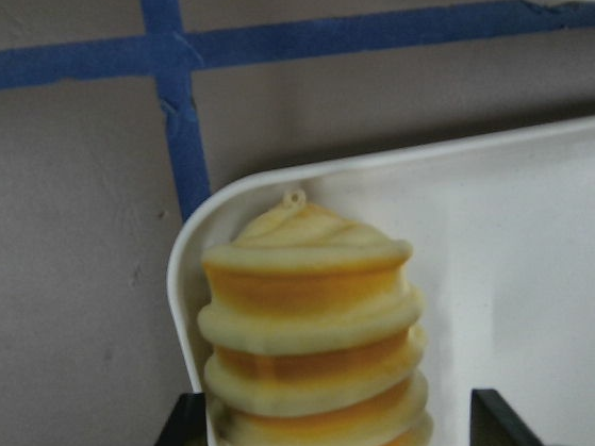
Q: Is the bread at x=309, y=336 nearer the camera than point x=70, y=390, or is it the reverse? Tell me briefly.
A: The bread at x=309, y=336 is nearer the lens.
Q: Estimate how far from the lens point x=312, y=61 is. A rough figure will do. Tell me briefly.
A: Maybe 6 inches.
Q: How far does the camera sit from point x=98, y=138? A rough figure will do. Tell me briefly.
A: Somewhere near 6 inches.
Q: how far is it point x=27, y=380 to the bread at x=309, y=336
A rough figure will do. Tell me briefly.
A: It comes to 4 inches.
